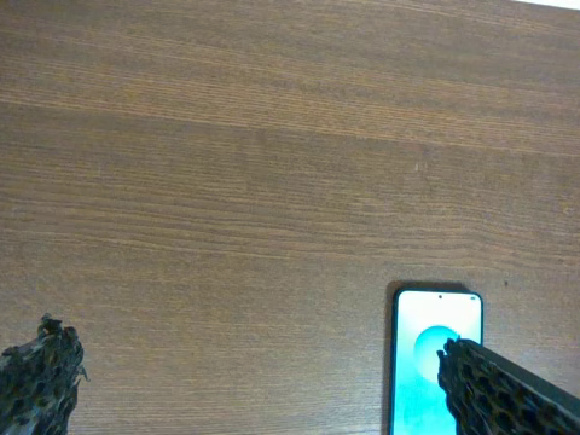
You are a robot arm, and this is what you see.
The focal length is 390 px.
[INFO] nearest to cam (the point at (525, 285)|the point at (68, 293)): the point at (68, 293)
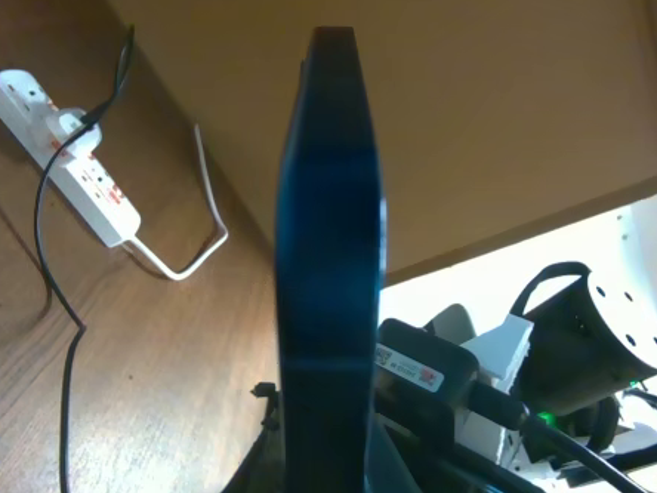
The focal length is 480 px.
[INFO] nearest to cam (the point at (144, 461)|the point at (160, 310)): the point at (144, 461)
